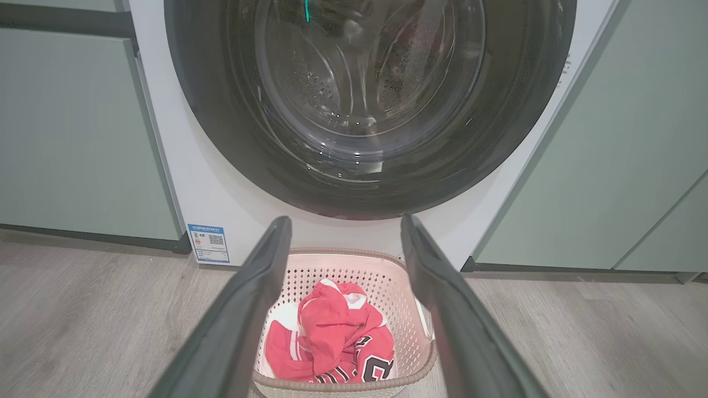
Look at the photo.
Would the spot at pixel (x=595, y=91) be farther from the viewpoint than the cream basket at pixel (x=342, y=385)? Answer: yes
